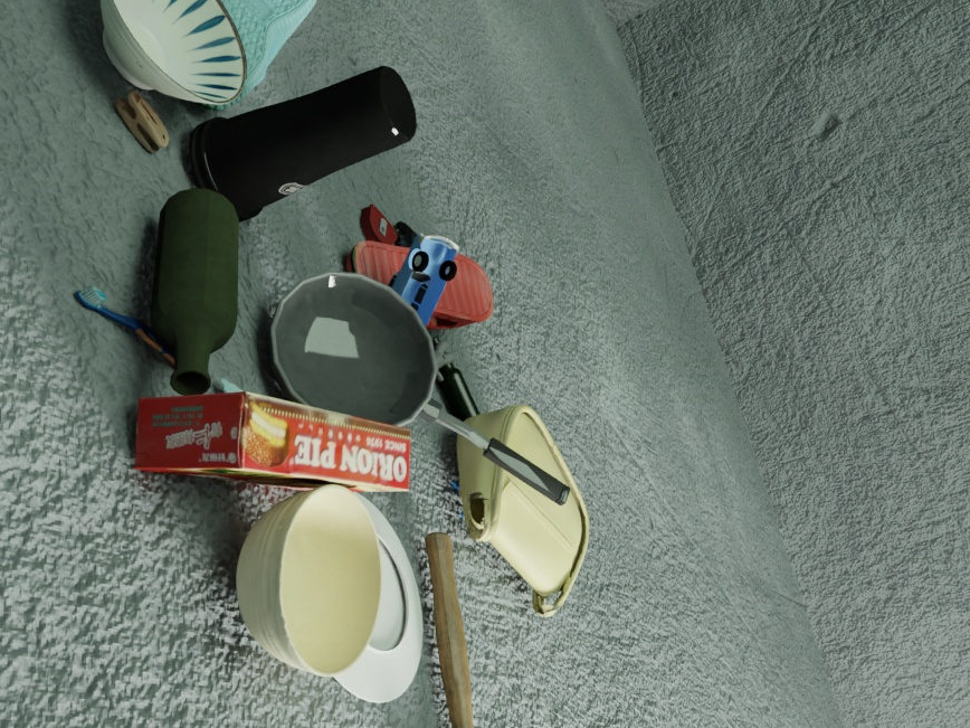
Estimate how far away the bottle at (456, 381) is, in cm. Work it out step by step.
Edges: (432, 332), (471, 417)
Real size across the view ≈ 11.9 cm
Apparent size = √((471 - 432)² + (417 - 332)²) = 94 px
Focal length ≈ 1030 px
Distance = focal length × real size / apparent size = 1030 × 11.9 / 94 = 130.4 cm
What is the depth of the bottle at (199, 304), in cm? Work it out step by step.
Edges: (195, 187), (191, 394)
Real size across the view ≈ 17.4 cm
Apparent size = √((195 - 191)² + (394 - 187)²) = 207 px
Distance = focal length × real size / apparent size = 1030 × 17.4 / 207 = 86.6 cm
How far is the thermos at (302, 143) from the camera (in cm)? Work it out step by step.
Edges: (197, 185), (405, 83)
Real size across the view ≈ 22.5 cm
Apparent size = √((405 - 197)² + (185 - 83)²) = 232 px
Distance = focal length × real size / apparent size = 1030 × 22.5 / 232 = 99.9 cm
